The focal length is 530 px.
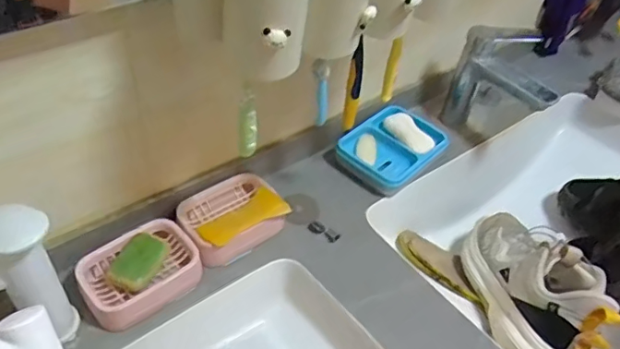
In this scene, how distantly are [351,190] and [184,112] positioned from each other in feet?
0.856

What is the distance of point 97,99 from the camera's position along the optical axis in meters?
0.525

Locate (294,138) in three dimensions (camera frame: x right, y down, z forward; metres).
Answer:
(-0.021, -0.049, 0.730)

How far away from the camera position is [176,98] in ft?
1.908

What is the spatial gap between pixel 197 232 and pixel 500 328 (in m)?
0.384

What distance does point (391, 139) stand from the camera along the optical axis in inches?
30.90

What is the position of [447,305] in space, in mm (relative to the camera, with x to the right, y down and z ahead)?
(160, 153, 615)

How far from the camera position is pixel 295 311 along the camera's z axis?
656 millimetres

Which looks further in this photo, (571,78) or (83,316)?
(571,78)

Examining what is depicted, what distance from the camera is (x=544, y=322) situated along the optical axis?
0.603 m

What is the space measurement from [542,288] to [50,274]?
0.537m

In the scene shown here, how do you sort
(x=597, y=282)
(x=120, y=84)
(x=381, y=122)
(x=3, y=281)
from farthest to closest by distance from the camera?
(x=381, y=122), (x=597, y=282), (x=120, y=84), (x=3, y=281)

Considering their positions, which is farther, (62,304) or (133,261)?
(133,261)

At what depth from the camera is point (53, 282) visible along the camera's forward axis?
1.646ft

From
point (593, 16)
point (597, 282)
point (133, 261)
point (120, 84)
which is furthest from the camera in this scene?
point (593, 16)

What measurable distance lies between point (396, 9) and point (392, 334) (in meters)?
0.341

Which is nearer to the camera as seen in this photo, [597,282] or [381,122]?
[597,282]

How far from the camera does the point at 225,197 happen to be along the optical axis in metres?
0.687

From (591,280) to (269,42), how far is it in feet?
1.708

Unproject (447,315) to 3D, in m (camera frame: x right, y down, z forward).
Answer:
(0.158, 0.162, 0.605)

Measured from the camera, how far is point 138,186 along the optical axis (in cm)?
61.8

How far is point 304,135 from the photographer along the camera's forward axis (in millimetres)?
730

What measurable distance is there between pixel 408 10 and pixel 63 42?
322 mm
